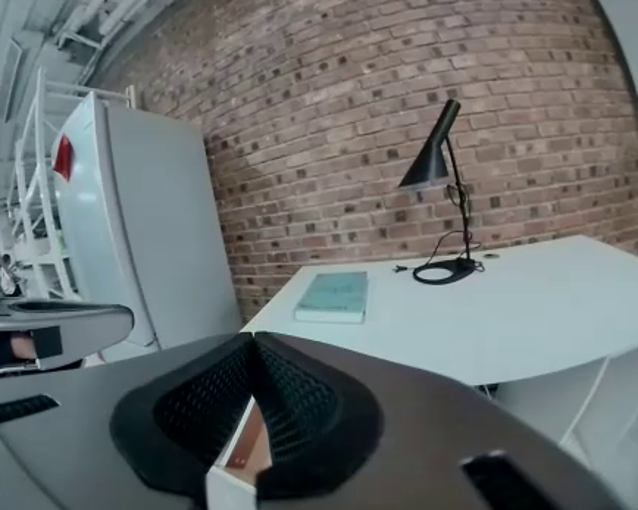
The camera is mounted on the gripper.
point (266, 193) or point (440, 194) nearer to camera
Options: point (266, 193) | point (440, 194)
point (440, 194)
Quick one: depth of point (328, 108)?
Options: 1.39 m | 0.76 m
0.76 m
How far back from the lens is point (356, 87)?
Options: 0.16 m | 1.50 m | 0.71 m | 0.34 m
0.71 m
